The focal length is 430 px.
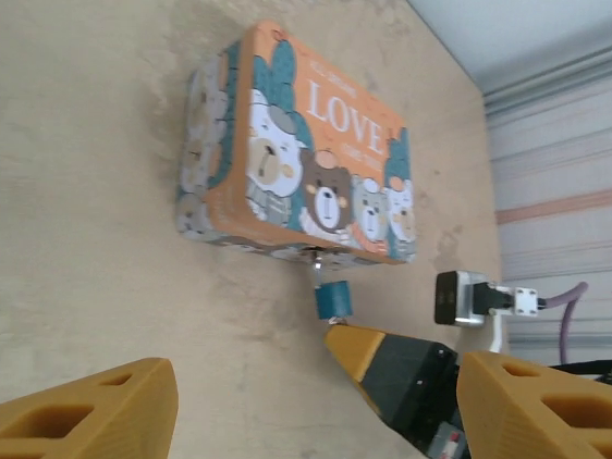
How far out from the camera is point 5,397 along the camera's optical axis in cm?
19.0

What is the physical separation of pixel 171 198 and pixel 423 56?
1.615ft

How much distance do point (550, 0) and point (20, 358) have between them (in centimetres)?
86.9

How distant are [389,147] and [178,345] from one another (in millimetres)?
214

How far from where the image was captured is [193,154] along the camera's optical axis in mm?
266

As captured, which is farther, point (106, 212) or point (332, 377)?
point (332, 377)

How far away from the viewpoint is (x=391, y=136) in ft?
1.130

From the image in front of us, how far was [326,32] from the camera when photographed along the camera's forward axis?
0.434m

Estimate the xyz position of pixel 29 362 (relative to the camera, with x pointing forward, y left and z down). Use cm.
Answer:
(19.8, 12.8, 6.2)

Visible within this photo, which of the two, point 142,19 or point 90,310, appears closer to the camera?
point 90,310

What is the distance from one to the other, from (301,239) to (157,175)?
0.098m

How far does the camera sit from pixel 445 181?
23.42 inches

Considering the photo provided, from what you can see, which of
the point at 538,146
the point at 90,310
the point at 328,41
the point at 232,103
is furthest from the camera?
the point at 538,146

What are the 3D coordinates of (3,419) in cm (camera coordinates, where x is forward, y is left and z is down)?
(6.8, 4.8, 3.0)

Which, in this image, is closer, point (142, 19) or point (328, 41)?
point (142, 19)

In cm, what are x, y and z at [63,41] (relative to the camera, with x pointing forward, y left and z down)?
(23.4, 13.6, -10.5)

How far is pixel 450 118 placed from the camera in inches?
25.71

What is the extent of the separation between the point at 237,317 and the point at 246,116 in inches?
5.35

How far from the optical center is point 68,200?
0.222 metres

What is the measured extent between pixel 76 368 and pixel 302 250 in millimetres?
148

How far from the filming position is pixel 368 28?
507 millimetres

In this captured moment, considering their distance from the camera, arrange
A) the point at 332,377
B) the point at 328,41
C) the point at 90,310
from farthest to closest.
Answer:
the point at 328,41, the point at 332,377, the point at 90,310

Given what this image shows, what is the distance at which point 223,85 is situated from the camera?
10.14 inches
